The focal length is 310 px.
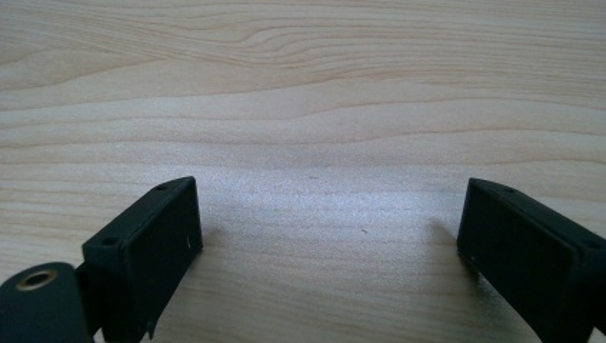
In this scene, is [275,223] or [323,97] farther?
[323,97]

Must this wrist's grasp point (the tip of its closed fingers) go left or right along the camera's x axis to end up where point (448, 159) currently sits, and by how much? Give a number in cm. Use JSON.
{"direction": "right", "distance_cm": 4.5}

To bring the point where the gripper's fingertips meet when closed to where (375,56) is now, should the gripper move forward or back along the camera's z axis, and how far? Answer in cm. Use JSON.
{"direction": "forward", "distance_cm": 2.7}

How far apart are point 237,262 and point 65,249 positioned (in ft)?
0.18

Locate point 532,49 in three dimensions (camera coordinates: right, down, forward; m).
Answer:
(0.106, -0.056, 0.142)

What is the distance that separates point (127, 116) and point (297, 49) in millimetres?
78

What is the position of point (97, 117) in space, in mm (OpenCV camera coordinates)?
(-81, -21, 123)

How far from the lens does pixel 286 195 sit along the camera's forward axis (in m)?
0.11

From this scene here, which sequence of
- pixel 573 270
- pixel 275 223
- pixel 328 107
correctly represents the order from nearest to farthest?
pixel 573 270 → pixel 275 223 → pixel 328 107

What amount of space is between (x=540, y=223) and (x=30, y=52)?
0.20m

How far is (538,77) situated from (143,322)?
0.17m

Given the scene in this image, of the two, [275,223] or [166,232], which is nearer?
[166,232]

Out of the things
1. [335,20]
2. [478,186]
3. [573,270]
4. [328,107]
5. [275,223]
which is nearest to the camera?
[573,270]

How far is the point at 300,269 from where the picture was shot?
0.10m

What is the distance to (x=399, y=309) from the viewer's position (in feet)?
0.29

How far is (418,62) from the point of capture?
0.14 m

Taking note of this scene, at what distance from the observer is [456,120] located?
0.12 m

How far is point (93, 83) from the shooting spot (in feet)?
0.43

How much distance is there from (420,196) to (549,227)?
4.7cm

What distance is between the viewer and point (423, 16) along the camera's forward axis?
15.3 centimetres

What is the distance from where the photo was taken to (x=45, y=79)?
0.13m

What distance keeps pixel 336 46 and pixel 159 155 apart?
0.296ft

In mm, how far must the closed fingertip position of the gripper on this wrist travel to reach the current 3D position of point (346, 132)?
24

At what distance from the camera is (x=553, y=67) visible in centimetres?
13.6

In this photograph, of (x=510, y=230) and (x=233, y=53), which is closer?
(x=510, y=230)

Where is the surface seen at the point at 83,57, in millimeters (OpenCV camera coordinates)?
(-99, -51, 139)

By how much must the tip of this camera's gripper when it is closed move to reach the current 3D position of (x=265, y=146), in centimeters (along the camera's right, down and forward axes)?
(-2.3, -1.6, 0.4)
